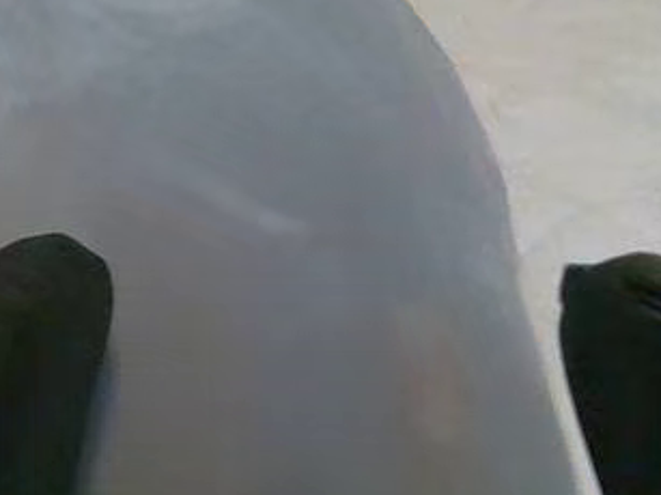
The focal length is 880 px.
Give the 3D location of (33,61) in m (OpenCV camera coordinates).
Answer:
(-0.056, -0.035, 0.160)

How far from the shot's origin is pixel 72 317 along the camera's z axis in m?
0.088

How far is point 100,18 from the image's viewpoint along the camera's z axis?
17.0cm

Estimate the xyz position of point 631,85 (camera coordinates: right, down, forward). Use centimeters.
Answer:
(17.8, -9.6, 53.0)

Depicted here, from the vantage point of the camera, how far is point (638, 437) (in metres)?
0.086

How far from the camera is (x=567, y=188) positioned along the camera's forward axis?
448mm

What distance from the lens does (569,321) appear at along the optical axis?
0.336 ft

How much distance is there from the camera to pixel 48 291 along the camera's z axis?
0.084 metres

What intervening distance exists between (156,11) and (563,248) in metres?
0.277

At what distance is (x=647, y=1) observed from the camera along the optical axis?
625mm

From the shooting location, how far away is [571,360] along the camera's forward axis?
0.103 meters

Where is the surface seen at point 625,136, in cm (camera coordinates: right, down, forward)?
(15.9, -6.0, 48.6)

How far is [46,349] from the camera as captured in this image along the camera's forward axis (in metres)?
0.079
